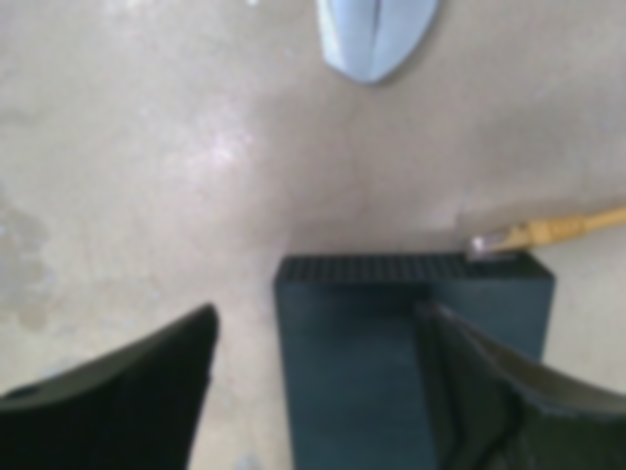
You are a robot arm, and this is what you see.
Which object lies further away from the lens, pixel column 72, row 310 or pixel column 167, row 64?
pixel column 72, row 310

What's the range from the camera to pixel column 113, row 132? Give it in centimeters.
16.2cm

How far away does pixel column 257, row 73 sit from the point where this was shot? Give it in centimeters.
15.0cm

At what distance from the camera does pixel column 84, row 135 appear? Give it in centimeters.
16.4cm

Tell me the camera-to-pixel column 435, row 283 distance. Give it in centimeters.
14.5cm

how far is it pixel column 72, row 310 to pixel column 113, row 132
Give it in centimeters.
8.5cm

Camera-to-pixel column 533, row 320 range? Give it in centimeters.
14.7cm

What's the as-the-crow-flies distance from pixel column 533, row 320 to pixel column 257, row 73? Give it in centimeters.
13.3cm

